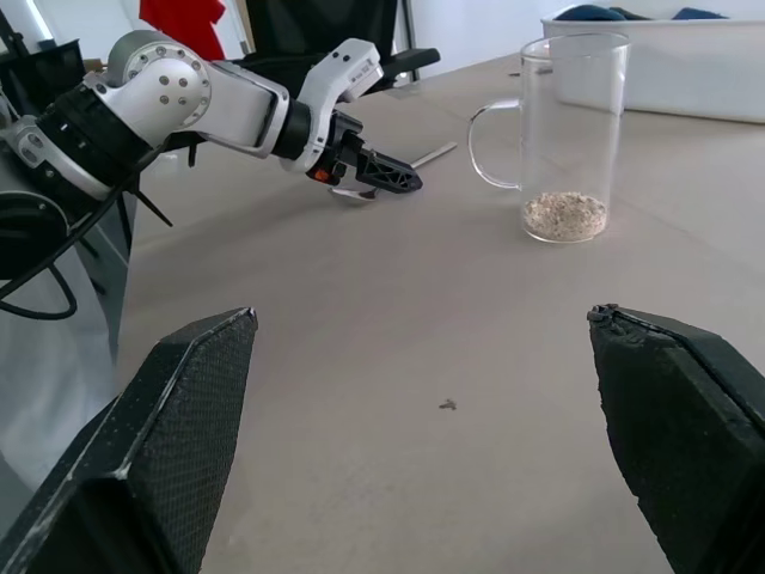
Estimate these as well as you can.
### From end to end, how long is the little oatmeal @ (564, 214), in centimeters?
5.2 cm.

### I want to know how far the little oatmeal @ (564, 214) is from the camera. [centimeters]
30.3 cm.

